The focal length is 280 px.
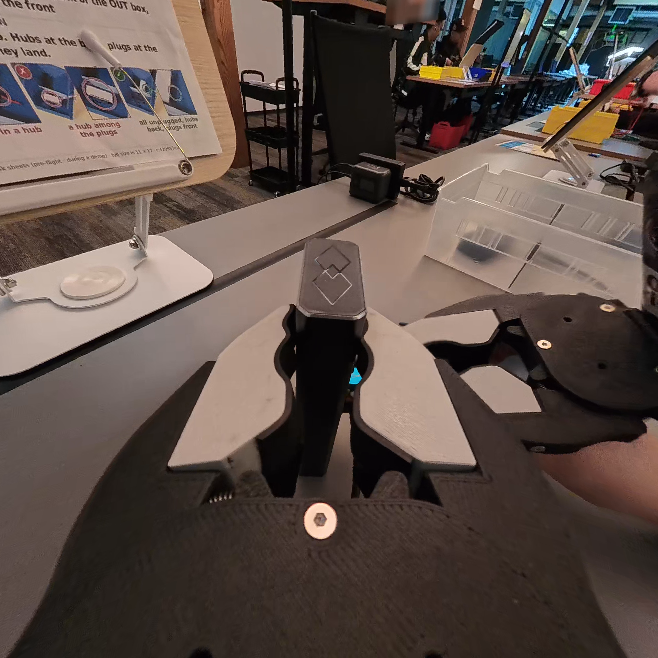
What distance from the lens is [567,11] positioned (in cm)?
438.4

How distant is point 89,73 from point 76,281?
0.689 feet

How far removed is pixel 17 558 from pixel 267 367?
0.711 feet

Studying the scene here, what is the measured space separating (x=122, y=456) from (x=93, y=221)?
7.995 feet

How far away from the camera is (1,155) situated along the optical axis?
6.99 inches

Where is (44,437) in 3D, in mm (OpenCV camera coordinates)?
(-216, 82, 209)

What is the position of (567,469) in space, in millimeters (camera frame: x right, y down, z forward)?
(133, 78, 154)

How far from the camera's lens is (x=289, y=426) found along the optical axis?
73 millimetres

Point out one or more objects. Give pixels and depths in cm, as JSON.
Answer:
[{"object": "bench", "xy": [107, 409], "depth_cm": 22.9}]

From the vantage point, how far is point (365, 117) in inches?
34.78

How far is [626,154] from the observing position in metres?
1.220

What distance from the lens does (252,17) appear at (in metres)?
3.576

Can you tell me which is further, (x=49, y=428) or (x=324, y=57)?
(x=324, y=57)

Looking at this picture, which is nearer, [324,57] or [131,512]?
[131,512]

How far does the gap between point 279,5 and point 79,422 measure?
2.720m

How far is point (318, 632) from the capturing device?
38 millimetres

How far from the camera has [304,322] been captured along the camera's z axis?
94mm

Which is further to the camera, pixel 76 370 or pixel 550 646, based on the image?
pixel 76 370
